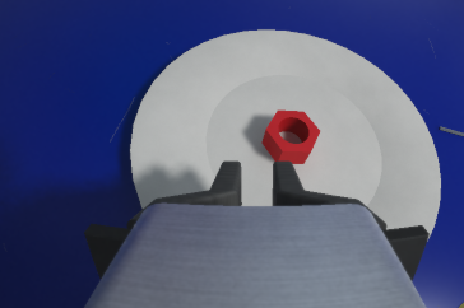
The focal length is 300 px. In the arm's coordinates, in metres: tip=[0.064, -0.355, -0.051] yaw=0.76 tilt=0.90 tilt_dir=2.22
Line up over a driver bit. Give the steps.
Driver bit: pixel (455, 133)
Spot straight below the gripper: (245, 216)
Offset right in the image ≈ 0.199 m
Offset up in the image ≈ 0.079 m
Image right, in the arm's axes = (cos(yaw), sin(yaw)) = (cos(0.76), sin(0.76)) = (0.725, 0.689)
Image up, in the arm's axes = (-sin(yaw), cos(yaw)) = (-0.689, 0.725)
Move = offset right × image right + offset up × image up = 0.199 × (0.725, 0.689) + 0.079 × (-0.689, 0.725) = (0.090, 0.194) m
Target = tip + move = (0.064, -0.355) + (0.090, 0.194) = (0.154, -0.161) m
Length of the move = √(0.090² + 0.194²) = 0.214 m
Already lined up (within 0.02 m)? 0.214 ≥ 0.02, so no
